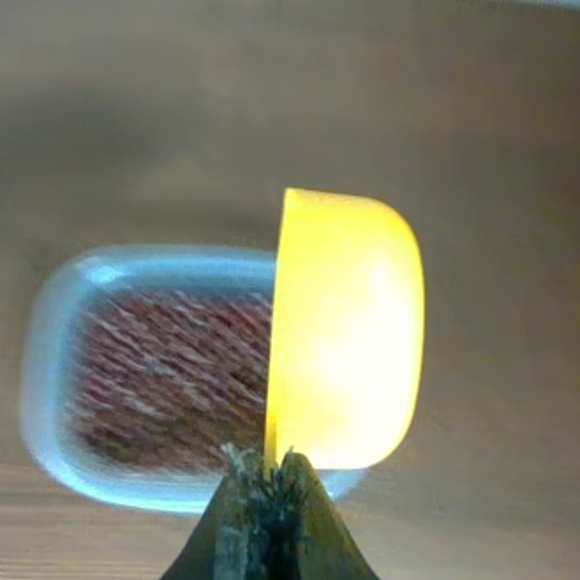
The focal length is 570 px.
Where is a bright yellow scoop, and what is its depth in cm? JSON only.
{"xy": [348, 304], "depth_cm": 11.1}
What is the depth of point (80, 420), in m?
0.283
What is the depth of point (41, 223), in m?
0.362
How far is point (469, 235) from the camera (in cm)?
40.3
